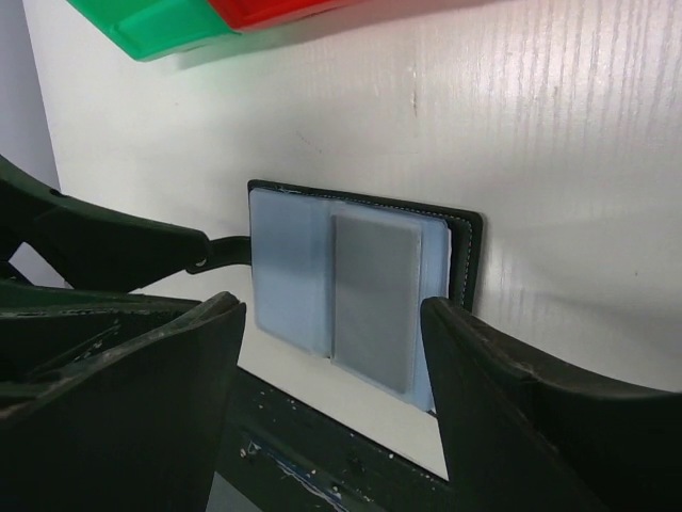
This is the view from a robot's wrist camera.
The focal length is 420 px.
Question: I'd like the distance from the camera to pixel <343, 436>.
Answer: Pixel <343, 436> sits about 270 mm away.

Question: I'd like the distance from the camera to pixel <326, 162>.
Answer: Pixel <326, 162> sits about 229 mm away.

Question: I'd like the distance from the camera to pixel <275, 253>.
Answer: Pixel <275, 253> sits about 264 mm away.

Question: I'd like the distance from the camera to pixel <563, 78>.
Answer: Pixel <563, 78> sits about 145 mm away.

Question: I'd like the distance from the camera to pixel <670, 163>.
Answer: Pixel <670, 163> sits about 130 mm away.

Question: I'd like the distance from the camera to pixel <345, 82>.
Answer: Pixel <345, 82> sits about 209 mm away.

